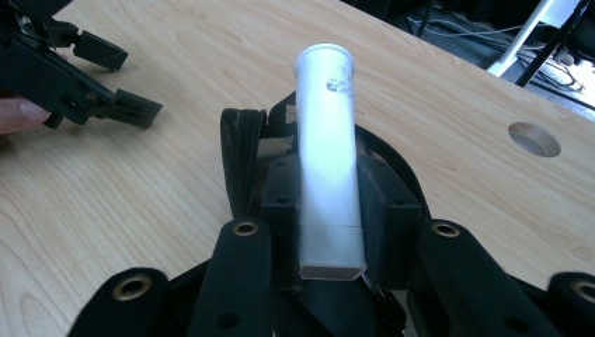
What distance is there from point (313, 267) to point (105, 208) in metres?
0.19

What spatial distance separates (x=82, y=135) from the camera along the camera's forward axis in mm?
251

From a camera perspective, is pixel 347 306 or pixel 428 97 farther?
pixel 428 97

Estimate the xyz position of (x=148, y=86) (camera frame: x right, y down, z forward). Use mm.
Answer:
(-146, -80, 299)

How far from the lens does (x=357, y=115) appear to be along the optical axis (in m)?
0.30

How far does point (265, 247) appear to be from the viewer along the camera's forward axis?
66mm

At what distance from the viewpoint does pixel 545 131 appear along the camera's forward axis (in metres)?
0.32

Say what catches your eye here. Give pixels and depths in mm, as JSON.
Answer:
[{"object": "white tube", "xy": [326, 139], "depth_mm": 112}]

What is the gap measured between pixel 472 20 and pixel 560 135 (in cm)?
193.3

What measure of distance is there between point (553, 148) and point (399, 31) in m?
0.24

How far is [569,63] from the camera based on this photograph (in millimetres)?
1639

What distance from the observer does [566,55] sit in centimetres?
163.3

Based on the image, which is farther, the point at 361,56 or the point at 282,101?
the point at 361,56

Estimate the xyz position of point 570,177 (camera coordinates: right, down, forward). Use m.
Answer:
(0.250, 0.009, 0.277)

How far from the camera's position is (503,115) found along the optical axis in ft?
1.07

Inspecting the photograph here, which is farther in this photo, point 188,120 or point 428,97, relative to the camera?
point 428,97

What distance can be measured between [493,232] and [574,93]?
1791 millimetres

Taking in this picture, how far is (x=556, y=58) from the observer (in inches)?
65.30
